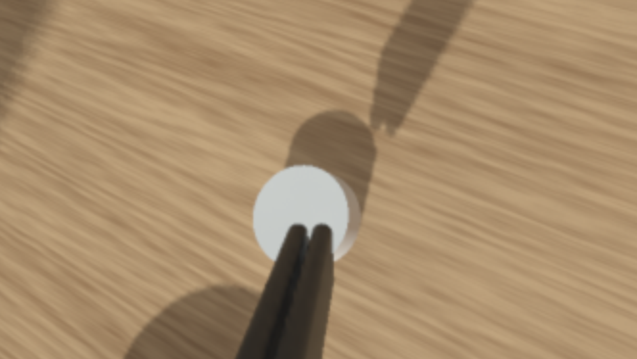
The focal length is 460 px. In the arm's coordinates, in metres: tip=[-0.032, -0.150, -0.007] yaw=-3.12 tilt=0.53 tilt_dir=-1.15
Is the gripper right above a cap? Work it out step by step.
Cap: at (306, 206)
Where the gripper would land: (350, 252)
Gap right in the picture ≈ -0.010 m
Gap up in the picture ≈ 0.014 m
Picture right, in the arm's axes = (cos(yaw), sin(yaw)) = (cos(-3.12), sin(-3.12)) = (-1.000, -0.022)
Picture up, in the arm's axes = (-sin(yaw), cos(yaw)) = (0.022, -1.000)
Move = gap right × picture right + gap up × picture up = -0.010 × (-1.000, -0.022) + 0.014 × (0.022, -1.000) = (0.010, -0.014) m
Goal = tip + move = (-0.032, -0.150) + (0.010, -0.014) = (-0.022, -0.164) m
Distance to move = √(0.010² + (-0.014)²) = 0.017 m
Lined up (within 0.02 m)? 0.017 < 0.02, so yes
